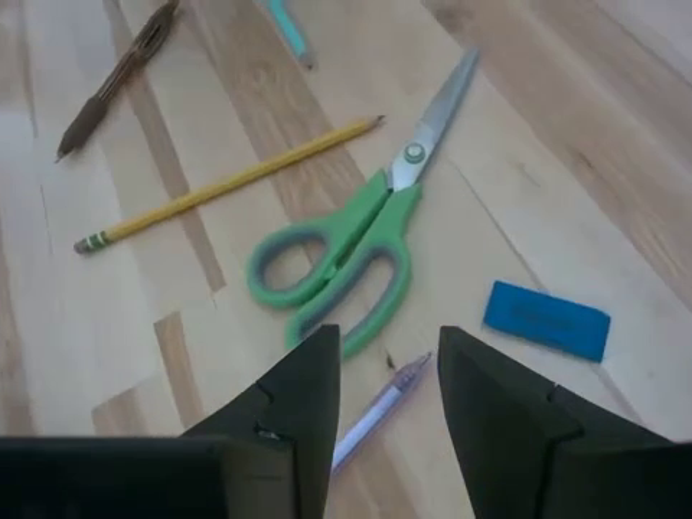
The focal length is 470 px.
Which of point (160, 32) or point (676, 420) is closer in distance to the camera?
point (676, 420)

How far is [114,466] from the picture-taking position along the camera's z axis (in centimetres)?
3.6

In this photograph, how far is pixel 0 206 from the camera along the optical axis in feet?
0.973

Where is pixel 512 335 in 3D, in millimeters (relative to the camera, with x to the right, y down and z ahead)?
(72, 33, 204)

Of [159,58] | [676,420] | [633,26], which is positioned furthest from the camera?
[159,58]

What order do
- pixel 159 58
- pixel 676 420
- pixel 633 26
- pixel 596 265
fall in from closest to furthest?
1. pixel 676 420
2. pixel 596 265
3. pixel 633 26
4. pixel 159 58

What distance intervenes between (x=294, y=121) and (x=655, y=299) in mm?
204

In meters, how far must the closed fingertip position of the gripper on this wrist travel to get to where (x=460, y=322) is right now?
0.110

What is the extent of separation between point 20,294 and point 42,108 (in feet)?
0.462

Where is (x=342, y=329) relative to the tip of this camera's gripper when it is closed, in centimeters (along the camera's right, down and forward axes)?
(-1.2, 1.4, 11.3)

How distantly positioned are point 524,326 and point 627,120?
12.2 cm

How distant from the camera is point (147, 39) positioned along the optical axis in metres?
0.321

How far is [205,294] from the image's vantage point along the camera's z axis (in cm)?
24.2

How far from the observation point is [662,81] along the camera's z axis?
0.237 metres

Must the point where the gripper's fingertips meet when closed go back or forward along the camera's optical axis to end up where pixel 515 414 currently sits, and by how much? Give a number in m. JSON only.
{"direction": "back", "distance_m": 0.041}

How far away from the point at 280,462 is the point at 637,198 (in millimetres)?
224

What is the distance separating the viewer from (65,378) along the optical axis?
9.44 inches

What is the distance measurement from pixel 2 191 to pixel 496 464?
0.345m

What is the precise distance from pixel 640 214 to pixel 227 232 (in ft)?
0.669

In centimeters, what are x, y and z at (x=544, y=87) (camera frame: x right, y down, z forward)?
(10.6, -9.2, 24.9)

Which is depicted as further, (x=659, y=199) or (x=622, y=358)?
(x=659, y=199)

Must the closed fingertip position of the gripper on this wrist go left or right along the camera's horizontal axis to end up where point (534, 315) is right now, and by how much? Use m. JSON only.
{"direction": "right", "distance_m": 0.070}

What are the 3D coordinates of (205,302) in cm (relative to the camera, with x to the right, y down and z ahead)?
(-7.2, 2.2, 24.1)

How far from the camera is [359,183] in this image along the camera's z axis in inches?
9.84

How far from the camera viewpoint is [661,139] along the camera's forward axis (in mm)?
225

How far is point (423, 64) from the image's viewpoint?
27.2 cm
